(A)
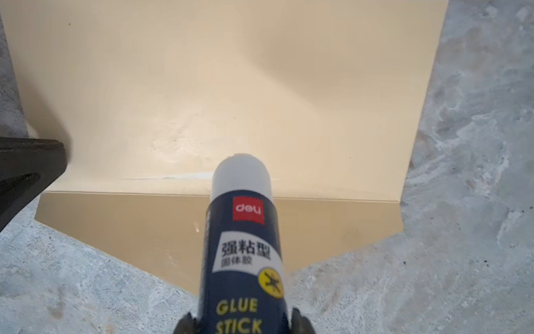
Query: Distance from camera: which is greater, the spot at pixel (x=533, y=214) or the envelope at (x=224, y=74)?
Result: The spot at pixel (x=533, y=214).
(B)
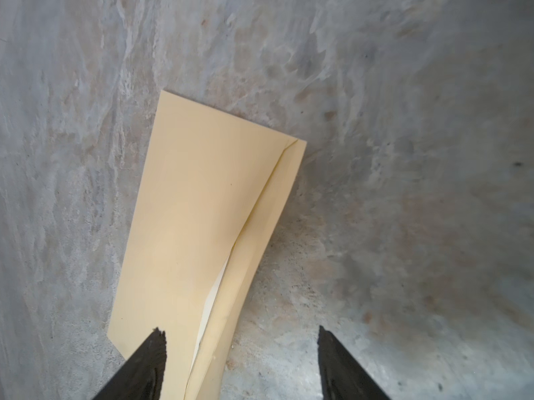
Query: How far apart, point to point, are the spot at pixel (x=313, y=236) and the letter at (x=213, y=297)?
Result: 79 mm.
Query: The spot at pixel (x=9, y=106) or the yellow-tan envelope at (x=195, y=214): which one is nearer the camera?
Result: The yellow-tan envelope at (x=195, y=214).
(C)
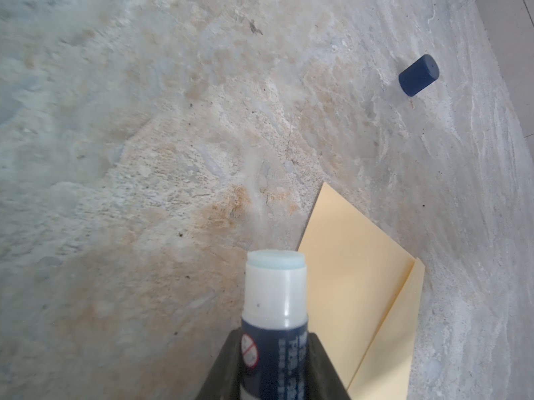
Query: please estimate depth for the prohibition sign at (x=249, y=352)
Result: 74 mm.
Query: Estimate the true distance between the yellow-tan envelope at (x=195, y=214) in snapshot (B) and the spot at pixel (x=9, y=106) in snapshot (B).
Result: 373 mm.
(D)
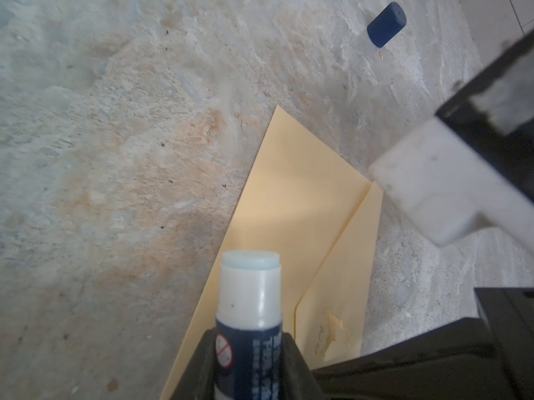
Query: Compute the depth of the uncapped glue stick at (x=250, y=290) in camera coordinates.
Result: 76 mm.
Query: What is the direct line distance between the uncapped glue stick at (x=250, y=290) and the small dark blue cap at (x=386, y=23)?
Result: 282 mm.
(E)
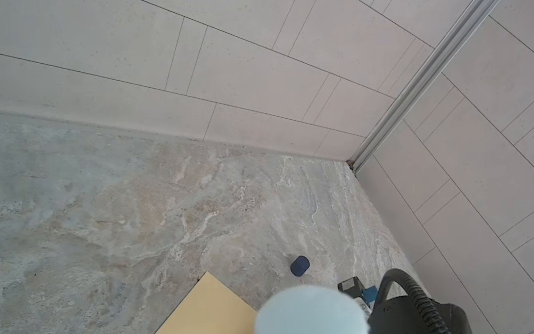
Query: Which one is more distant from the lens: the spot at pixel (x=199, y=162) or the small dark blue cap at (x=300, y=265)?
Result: The spot at pixel (x=199, y=162).
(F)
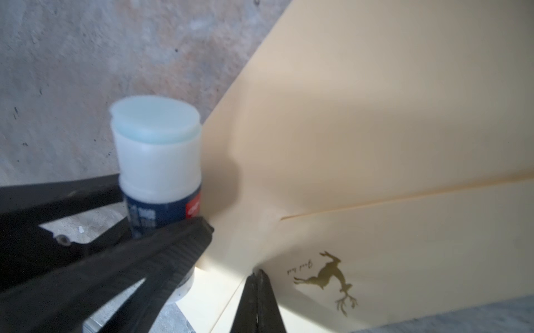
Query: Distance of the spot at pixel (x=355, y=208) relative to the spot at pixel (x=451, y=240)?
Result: 29 mm.
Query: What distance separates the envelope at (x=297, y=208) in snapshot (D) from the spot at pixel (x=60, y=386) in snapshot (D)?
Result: 132 mm.
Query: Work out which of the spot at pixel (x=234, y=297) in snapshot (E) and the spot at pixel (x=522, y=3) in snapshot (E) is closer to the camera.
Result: The spot at pixel (x=234, y=297) in snapshot (E).
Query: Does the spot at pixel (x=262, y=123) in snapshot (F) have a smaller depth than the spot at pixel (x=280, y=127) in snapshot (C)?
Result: Yes.
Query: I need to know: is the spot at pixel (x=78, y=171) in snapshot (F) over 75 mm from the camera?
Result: Yes.
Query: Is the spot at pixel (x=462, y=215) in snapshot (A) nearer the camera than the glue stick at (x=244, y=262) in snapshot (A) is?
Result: No.
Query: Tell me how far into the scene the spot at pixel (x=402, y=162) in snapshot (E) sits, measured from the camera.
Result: 832 mm.
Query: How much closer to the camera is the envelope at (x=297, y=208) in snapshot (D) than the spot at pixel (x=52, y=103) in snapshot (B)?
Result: 90 mm.
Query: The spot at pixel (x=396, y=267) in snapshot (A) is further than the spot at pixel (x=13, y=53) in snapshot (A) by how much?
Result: 77 mm.
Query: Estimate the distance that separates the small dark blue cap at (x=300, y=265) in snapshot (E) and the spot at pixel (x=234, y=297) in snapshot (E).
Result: 126 mm.
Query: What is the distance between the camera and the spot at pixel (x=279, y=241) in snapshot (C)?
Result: 125 mm.
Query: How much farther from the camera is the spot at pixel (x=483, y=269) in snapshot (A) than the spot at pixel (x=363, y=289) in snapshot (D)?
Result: 93 mm.
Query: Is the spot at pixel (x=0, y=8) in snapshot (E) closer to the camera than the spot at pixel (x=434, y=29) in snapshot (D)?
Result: No.
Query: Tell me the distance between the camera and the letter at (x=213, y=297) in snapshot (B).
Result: 146 mm.
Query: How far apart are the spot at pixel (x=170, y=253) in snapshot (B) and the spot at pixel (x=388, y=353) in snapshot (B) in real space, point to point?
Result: 145 mm.
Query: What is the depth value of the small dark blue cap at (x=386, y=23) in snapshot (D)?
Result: 244 mm.
